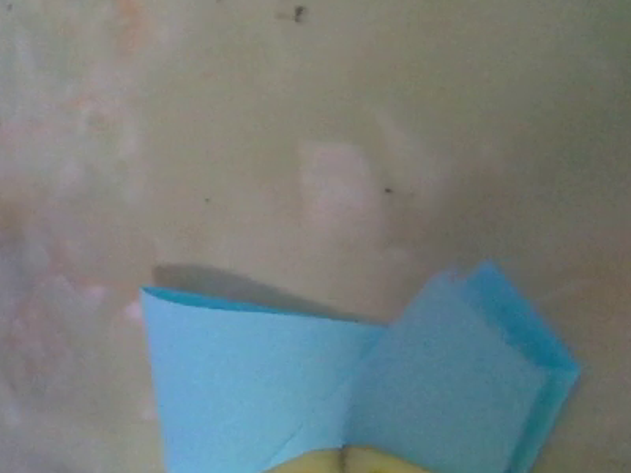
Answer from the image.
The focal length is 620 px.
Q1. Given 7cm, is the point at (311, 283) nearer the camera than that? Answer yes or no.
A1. no

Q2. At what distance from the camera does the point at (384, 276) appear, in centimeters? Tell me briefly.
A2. The camera is separated from the point at (384, 276) by 8.4cm.

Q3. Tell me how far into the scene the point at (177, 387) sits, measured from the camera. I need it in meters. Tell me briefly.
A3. From the lens, the point at (177, 387) is about 0.121m away.

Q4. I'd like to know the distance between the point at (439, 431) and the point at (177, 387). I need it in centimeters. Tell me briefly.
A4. A string stretched from the point at (439, 431) to the point at (177, 387) would measure 5.9cm.

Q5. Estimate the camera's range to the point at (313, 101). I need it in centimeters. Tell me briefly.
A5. From where the picture was taken, the point at (313, 101) is about 8.7cm away.

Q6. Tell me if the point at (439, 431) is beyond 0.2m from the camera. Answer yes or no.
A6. no

